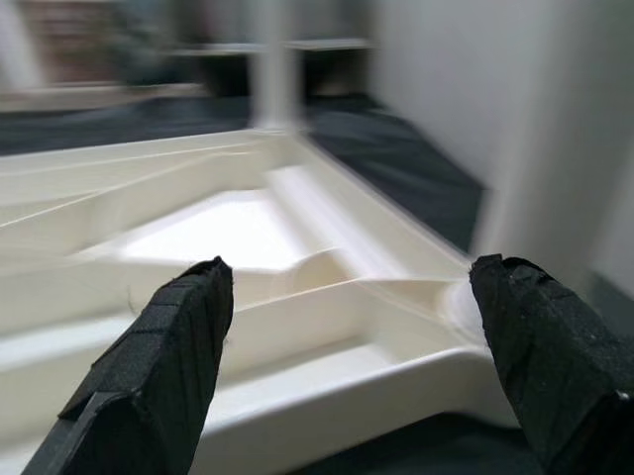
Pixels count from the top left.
In the actual world, the point at (x=539, y=393) is how far from the point at (x=585, y=429)?
11mm

In the actual world, the point at (x=536, y=364) is how far from the point at (x=346, y=69)?
876mm

In the actual world, the point at (x=540, y=408) is how far from the point at (x=604, y=370)?
18mm

Could you estimate how far the point at (x=539, y=393) is from the camera?
73mm

How far back from the lens is the point at (x=540, y=408)?
73mm

I wonder if the point at (x=604, y=370) is further away from the camera than the point at (x=346, y=69).
No

